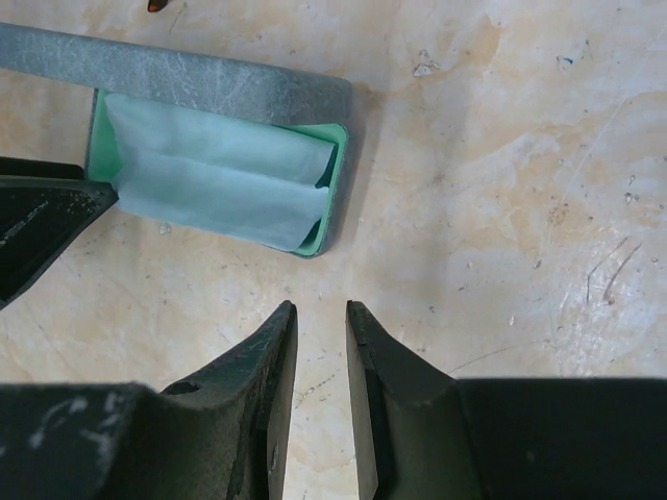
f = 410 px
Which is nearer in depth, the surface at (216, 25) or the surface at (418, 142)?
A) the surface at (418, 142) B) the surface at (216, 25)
A)

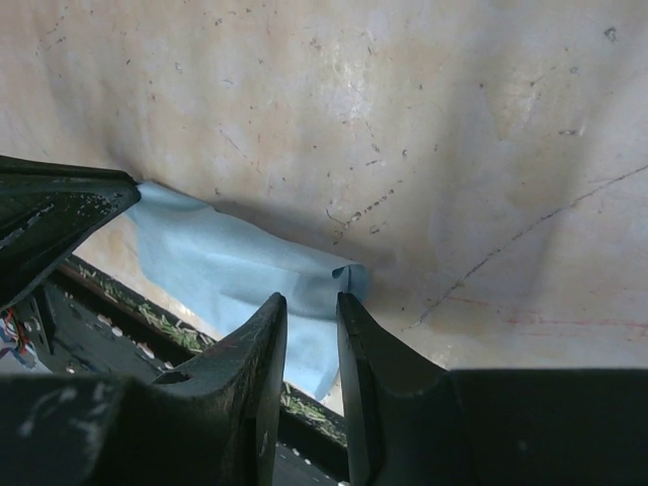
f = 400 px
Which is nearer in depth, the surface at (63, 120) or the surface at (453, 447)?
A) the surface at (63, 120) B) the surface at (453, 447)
B)

